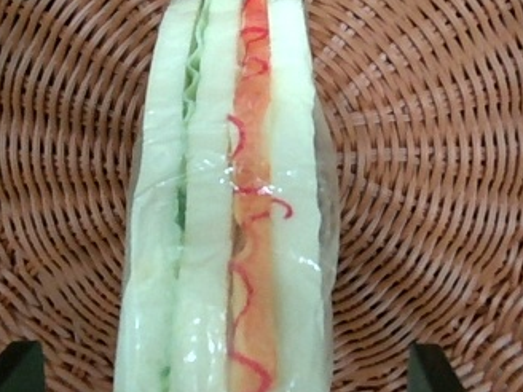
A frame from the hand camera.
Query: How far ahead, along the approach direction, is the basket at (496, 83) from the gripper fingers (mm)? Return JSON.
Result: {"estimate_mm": 72}
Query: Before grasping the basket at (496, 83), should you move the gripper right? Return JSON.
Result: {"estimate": true}
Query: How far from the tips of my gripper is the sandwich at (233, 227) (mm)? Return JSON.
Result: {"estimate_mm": 36}
